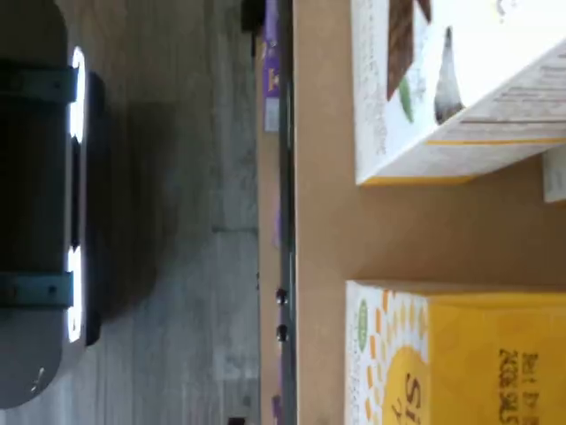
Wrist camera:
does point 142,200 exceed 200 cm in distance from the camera No.
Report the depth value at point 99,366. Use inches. Roughly 38.0 in.
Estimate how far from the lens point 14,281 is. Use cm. Roughly 60.3 cm.
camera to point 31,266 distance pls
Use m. Roughly 0.633 m.
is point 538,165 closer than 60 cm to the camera Yes.
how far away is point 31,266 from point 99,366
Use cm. Roughly 39.2 cm.
